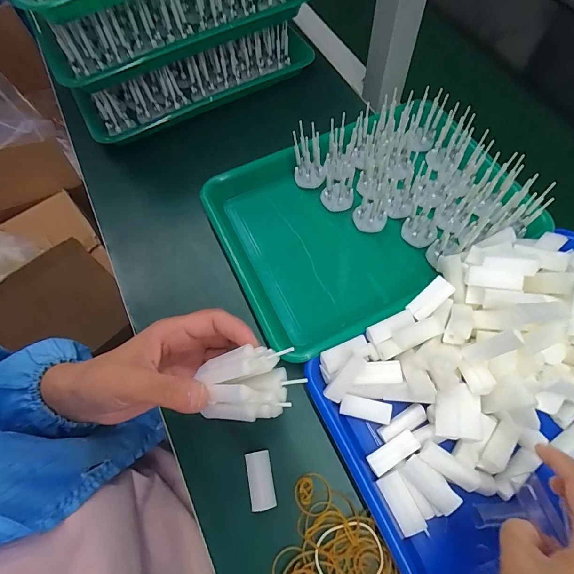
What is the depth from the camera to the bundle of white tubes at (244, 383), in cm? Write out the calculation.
Opposite edges: (197, 380), (307, 380)
True size parallel to the image plane ≈ 7.2 cm
Size in the image = 307 - 197 = 110 px
Focal length ≈ 360 px
Distance = focal length × true size / size in the image = 360 × 7.2 / 110 = 23.6 cm
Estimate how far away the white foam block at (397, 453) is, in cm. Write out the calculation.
Opposite edges: (371, 468), (415, 437)
True size parallel to the image plane ≈ 4.7 cm
Size in the image = √((415 - 371)² + (468 - 437)²) = 54 px
Distance = focal length × true size / size in the image = 360 × 4.7 / 54 = 31.3 cm
